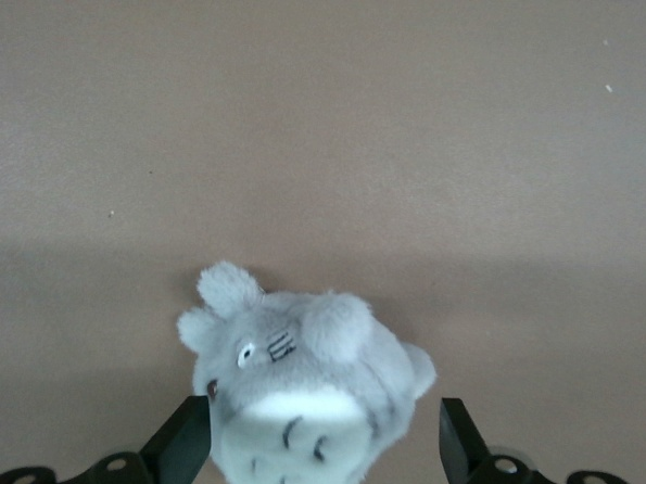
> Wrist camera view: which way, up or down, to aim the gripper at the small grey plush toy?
Up.
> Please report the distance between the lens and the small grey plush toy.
About 13cm from the camera.
